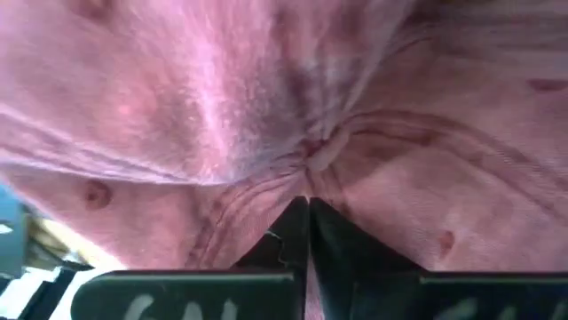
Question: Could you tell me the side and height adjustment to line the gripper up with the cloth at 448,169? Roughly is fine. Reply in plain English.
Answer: To center the cloth at 448,169 on the tool axis, the gripper moves 2 in to the right and 0 in up.

